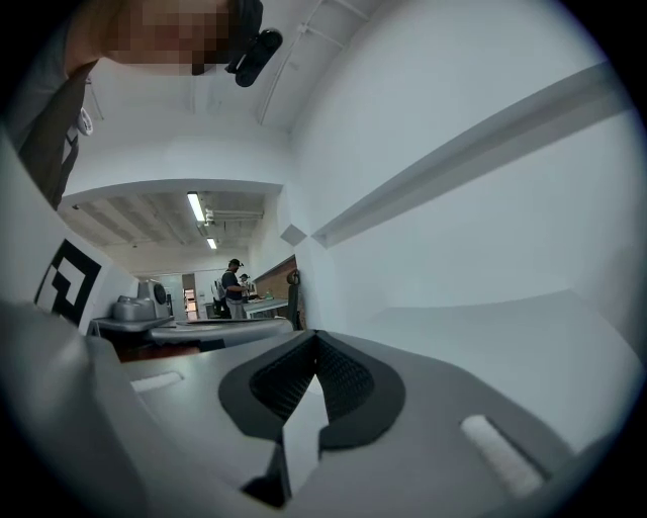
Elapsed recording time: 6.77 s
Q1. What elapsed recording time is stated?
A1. The stated elapsed recording time is 6.77 s.

Q2. camera to point 301,203 distance pls
In metres, please. A rough figure will do.
A2. 1.6m

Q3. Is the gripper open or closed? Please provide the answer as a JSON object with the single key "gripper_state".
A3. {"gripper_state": "closed"}

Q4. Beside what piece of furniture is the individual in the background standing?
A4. Next to a table

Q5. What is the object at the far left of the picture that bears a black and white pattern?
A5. It is a square black and white visual marker.

Q6. the person at pixel 234,287 vs point 363,237, which is further away
A6. The person at pixel 234,287

